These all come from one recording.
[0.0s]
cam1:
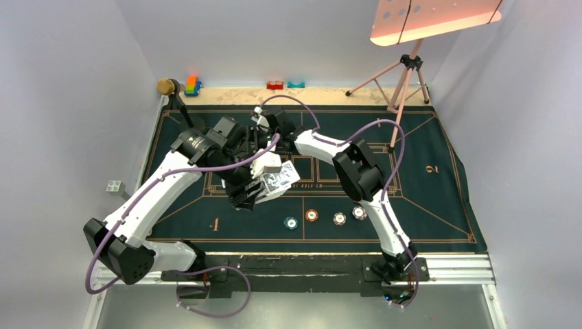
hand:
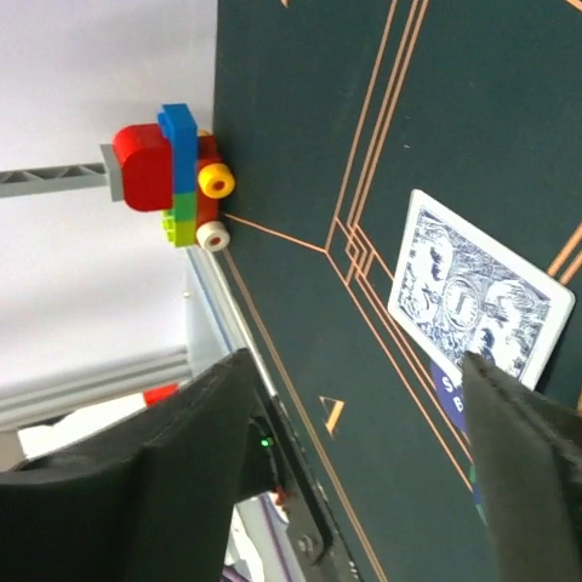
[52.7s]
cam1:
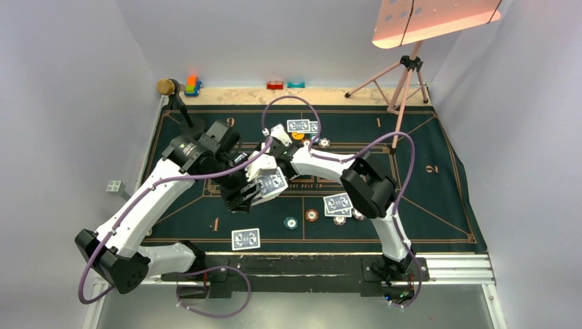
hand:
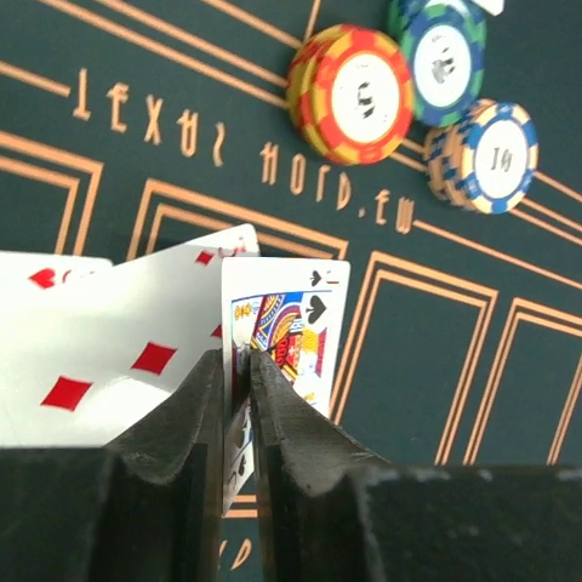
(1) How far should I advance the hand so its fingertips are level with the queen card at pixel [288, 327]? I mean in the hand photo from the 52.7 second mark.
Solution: ~14 mm.
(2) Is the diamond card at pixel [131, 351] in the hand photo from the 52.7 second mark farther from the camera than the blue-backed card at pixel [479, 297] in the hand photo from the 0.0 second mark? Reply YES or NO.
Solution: NO.
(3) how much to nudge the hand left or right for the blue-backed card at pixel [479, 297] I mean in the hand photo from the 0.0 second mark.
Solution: 47 mm to the right.
